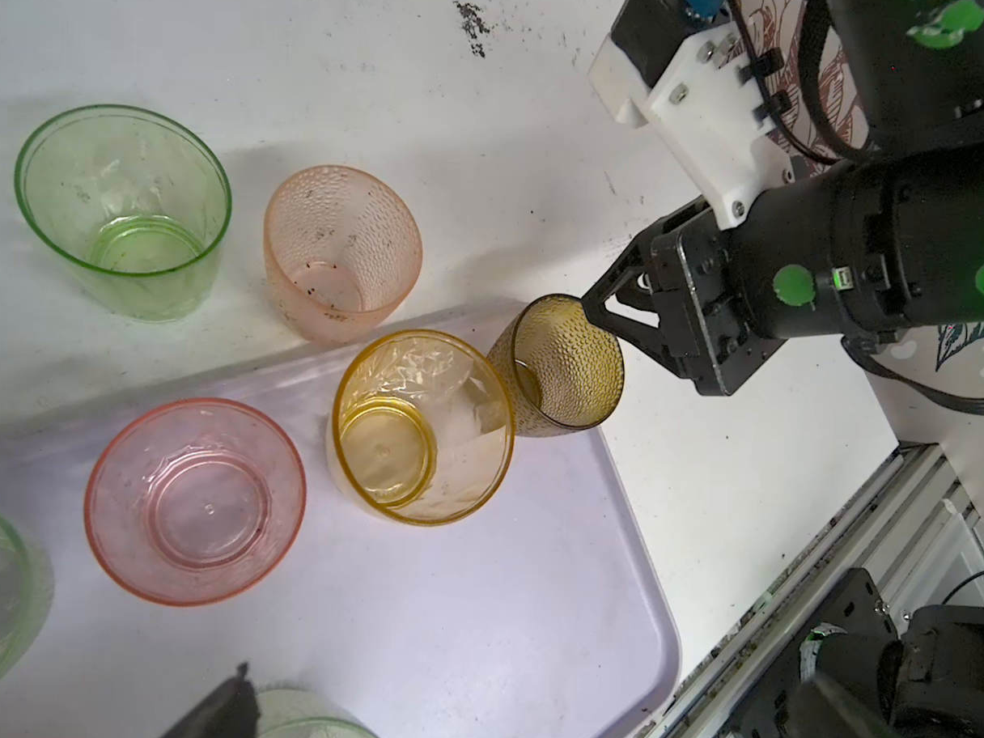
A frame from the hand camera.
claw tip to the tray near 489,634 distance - 24.9 cm.
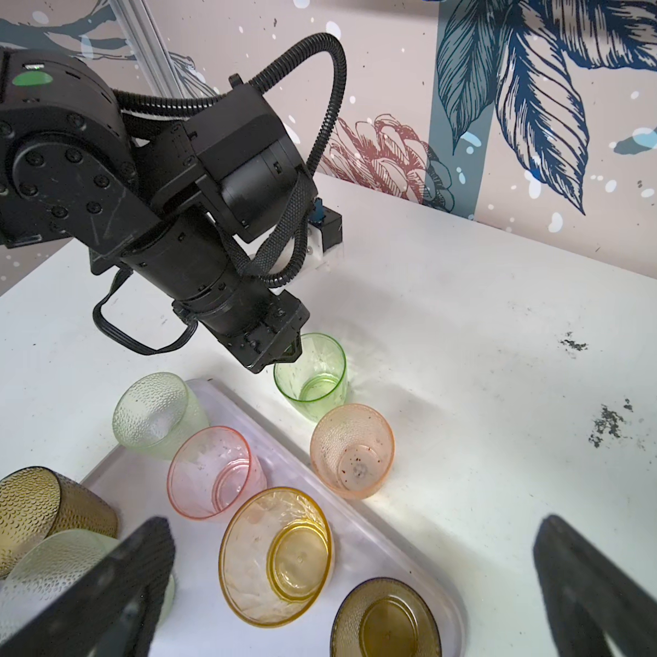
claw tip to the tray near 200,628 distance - 33.3 cm.
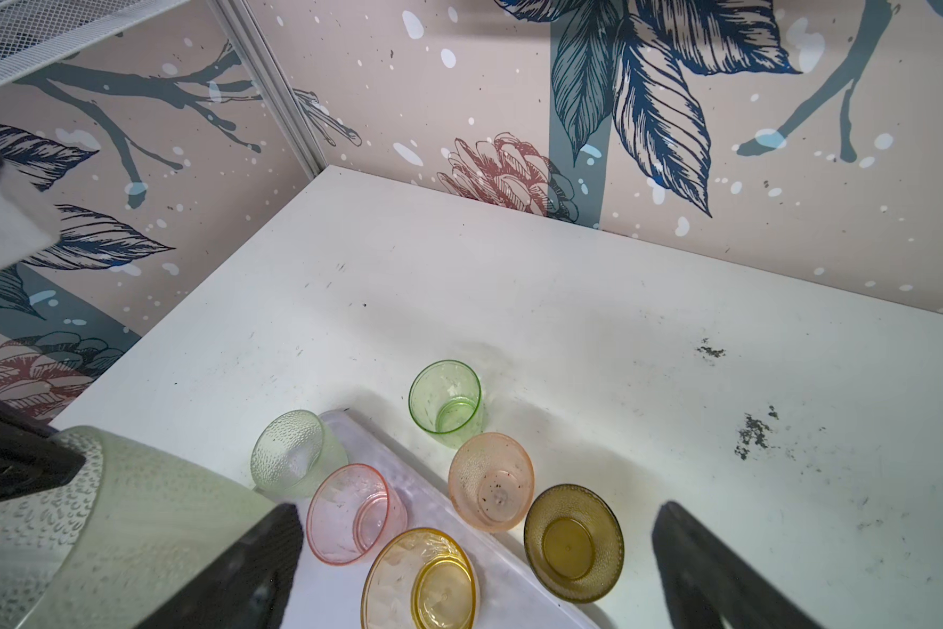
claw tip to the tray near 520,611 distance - 29.4 cm.
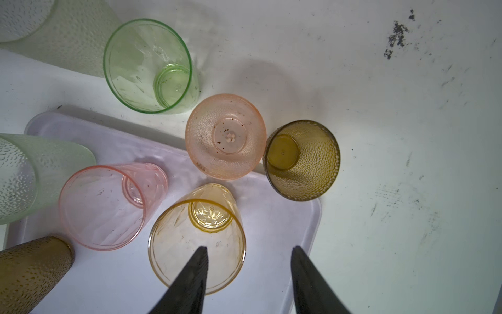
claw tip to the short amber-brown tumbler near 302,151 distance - 16.5 cm.
